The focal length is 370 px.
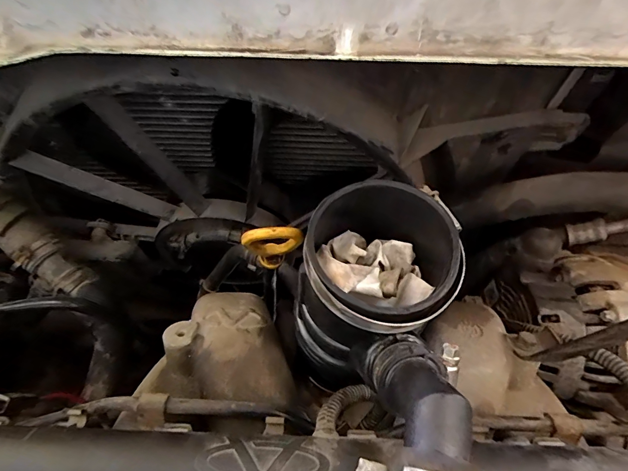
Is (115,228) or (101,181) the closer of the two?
(101,181)

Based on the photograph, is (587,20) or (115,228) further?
(115,228)

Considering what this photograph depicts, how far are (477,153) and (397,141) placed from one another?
0.088 metres

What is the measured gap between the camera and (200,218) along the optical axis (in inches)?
14.80

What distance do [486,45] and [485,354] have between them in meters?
0.175

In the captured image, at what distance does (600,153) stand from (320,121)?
1.020 ft

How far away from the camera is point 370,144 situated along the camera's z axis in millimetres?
298

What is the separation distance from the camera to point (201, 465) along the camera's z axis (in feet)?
0.504

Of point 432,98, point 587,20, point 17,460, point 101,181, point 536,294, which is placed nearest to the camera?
point 17,460

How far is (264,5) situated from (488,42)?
4.44 inches

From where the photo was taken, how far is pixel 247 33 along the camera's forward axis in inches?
7.52

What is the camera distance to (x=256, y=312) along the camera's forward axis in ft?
0.832

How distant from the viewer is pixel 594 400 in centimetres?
27.1

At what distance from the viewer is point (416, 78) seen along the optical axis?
1.005 feet

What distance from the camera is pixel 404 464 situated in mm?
117

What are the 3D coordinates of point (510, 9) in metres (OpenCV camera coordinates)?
(0.093, -0.107, 0.184)

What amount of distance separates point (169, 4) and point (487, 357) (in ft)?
0.868

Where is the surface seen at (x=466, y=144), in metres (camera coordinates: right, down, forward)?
(0.139, -0.083, 0.347)

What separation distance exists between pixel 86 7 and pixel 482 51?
0.647 feet

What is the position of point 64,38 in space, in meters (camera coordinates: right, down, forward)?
(-0.129, -0.101, 0.191)

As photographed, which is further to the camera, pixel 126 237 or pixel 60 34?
pixel 126 237

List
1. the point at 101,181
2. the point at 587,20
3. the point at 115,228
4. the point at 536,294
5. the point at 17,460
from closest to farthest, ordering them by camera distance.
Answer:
the point at 17,460
the point at 587,20
the point at 536,294
the point at 101,181
the point at 115,228

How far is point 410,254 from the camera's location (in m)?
0.211
